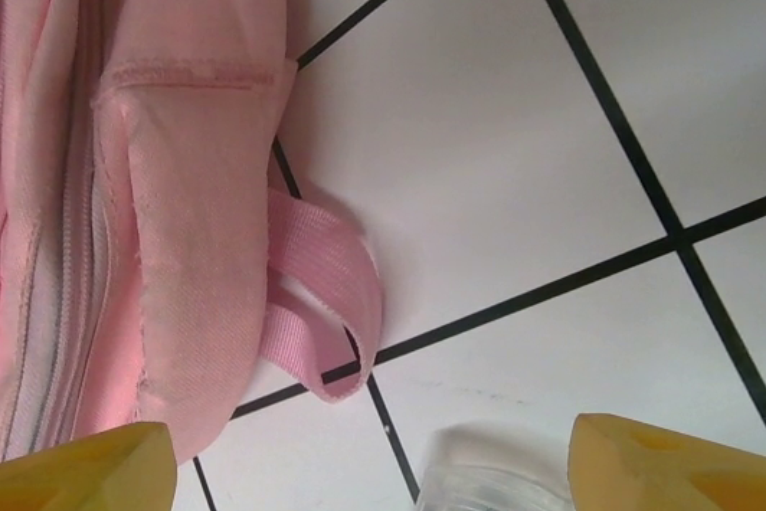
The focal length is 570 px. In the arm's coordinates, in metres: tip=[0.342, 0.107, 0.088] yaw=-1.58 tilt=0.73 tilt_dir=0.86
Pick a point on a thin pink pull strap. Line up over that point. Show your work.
Thin pink pull strap: at (317, 251)
Where the gripper would land: (525, 357)
Error right in the image ≈ -0.064 m
Error up in the image ≈ 0.029 m
Image right, in the arm's axes = (cos(yaw), sin(yaw)) = (cos(-1.58), sin(-1.58)) = (-0.009, -1.000)
Image up, in the arm's axes = (-sin(yaw), cos(yaw)) = (1.000, -0.009)
Move = error right × image right + error up × image up = -0.064 × (-0.009, -1.000) + 0.029 × (1.000, -0.009) = (0.030, 0.064) m
Goal = tip + move = (0.342, 0.107) + (0.030, 0.064) = (0.372, 0.171) m
Length of the move = √(0.030² + 0.064²) = 0.071 m
Already lined up (within 0.02 m)? 0.071 ≥ 0.02, so no
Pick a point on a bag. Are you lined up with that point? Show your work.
Bag: at (95, 75)
Where the gripper would land: (525, 357)
Error right in the image ≈ -0.091 m
Error up in the image ≈ 0.078 m
Image right, in the arm's axes = (cos(yaw), sin(yaw)) = (cos(-1.58), sin(-1.58)) = (-0.009, -1.000)
Image up, in the arm's axes = (-sin(yaw), cos(yaw)) = (1.000, -0.009)
Move = error right × image right + error up × image up = -0.091 × (-0.009, -1.000) + 0.078 × (1.000, -0.009) = (0.079, 0.090) m
Goal = tip + move = (0.342, 0.107) + (0.079, 0.090) = (0.421, 0.197) m
Length of the move = √(0.079² + 0.090²) = 0.120 m
Lined up (within 0.02 m)? 0.120 ≥ 0.02, so no
